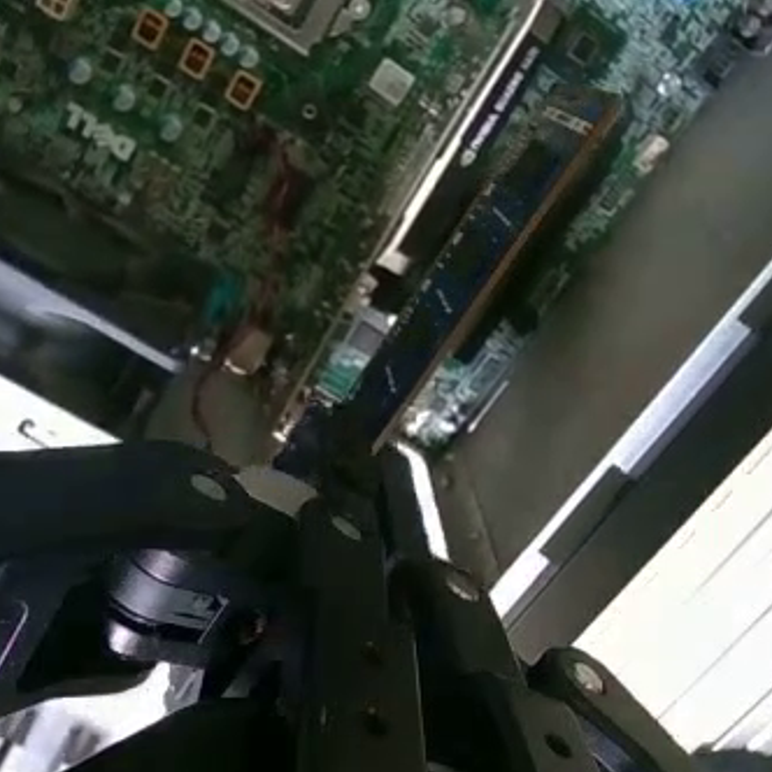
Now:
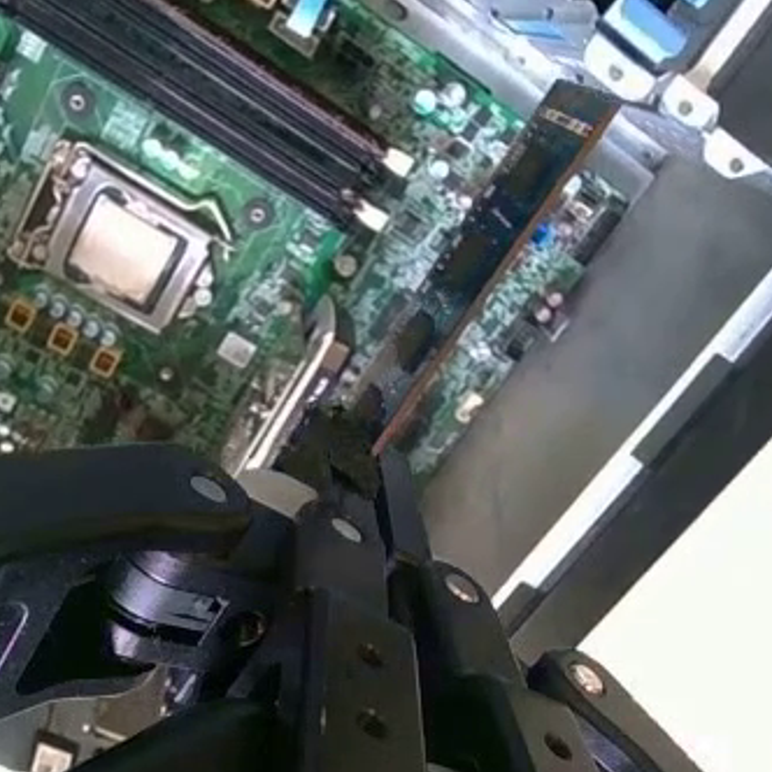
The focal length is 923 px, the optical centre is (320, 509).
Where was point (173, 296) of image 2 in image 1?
[326, 6]
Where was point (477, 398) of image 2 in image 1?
[662, 143]
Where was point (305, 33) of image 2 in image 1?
out of view
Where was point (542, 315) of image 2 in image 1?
[750, 28]
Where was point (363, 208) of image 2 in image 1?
out of view
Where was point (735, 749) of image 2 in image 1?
out of view
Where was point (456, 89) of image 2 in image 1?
out of view
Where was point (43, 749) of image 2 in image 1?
hidden
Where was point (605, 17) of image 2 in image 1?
out of view
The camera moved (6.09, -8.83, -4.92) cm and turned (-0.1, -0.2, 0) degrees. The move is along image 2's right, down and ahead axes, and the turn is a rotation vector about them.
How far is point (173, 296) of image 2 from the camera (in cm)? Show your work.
In image 1: (326, 6)
Lens distortion: small
With the camera's turn undone = (326, 6) rotated by (0.1, 0.2, 0) degrees = (329, 4)
Shift in y = 4 − 296 = -292 px
Pixels from centre = 4 − 509 = -505 px
Depth = (focal length × move down − pixels from centre × move ahead) ÷ shift = (923 × (-8.83) − (-505) × (-4.92)) ÷ (-292) = (-8150.09 − 2484.6) ÷ (-292) = -10634.69 ÷ (-292) = 36.4 cm
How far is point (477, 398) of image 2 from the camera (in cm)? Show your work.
In image 1: (662, 143)
Lens distortion: small
With the camera's turn undone = (662, 143) rotated by (0.1, 0.2, 0) degrees = (666, 141)
Shift in y = 141 − 398 = -257 px
Pixels from centre = 141 − 509 = -368 px
Depth = (focal length × move down − pixels from centre × move ahead) ÷ shift = (923 × (-8.83) − (-368) × (-4.92)) ÷ (-257) = (-8150.09 − 1810.56) ÷ (-257) = -9960.65 ÷ (-257) = 38.8 cm
